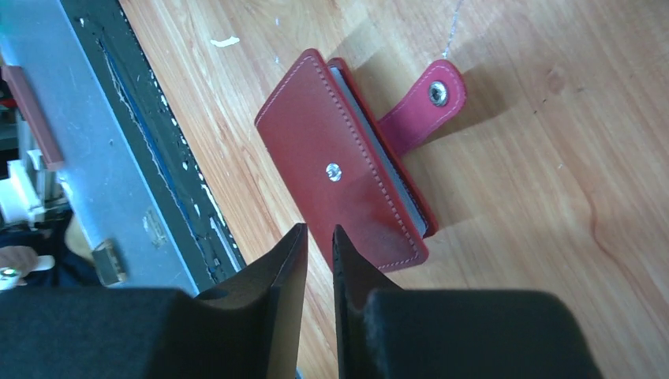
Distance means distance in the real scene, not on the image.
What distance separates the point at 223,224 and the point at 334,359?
149mm

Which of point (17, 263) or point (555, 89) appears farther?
point (17, 263)

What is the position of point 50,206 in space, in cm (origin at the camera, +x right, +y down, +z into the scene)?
(-69.2, 4.7, 82.8)

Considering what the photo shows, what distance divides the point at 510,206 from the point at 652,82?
61mm

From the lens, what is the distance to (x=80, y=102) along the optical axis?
47.5 centimetres

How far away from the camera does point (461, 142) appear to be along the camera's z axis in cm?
14.9

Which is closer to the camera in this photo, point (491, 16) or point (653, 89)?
point (653, 89)

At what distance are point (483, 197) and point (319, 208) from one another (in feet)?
0.260

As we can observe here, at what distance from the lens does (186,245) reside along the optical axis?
0.369m

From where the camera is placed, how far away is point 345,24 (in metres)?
0.169

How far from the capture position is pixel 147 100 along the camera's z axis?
34.1cm

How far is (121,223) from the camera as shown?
1.678ft

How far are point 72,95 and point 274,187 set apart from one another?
0.434 metres

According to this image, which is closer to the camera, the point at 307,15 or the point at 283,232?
the point at 307,15

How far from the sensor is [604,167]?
0.388 feet

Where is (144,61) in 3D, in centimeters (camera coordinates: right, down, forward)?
(-17.9, -12.0, 32.2)

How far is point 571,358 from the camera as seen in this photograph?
2.9 cm

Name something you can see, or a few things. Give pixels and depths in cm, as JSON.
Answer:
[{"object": "small metal snap", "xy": [334, 171], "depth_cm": 16.1}]
